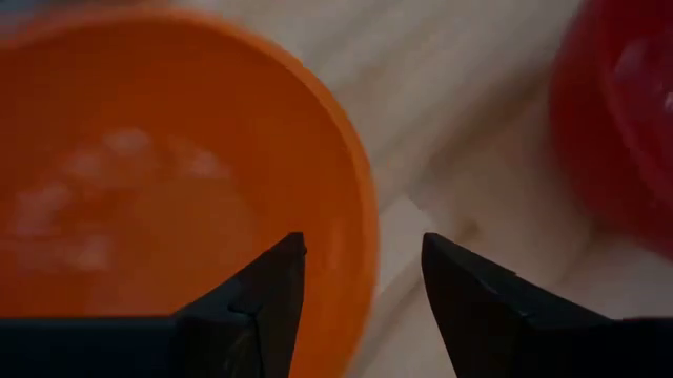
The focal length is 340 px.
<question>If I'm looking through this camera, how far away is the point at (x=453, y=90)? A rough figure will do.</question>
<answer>It's about 0.29 meters away.</answer>
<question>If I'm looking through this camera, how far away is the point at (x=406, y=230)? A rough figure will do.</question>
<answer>It's about 0.26 meters away.</answer>
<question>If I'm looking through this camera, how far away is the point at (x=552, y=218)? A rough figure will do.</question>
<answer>It's about 0.28 meters away.</answer>
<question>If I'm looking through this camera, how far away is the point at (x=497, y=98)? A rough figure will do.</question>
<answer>It's about 0.30 meters away.</answer>
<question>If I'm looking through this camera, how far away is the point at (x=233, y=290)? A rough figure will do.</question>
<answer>It's about 0.07 meters away.</answer>
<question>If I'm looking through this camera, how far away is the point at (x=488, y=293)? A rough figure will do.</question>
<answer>It's about 0.07 meters away.</answer>
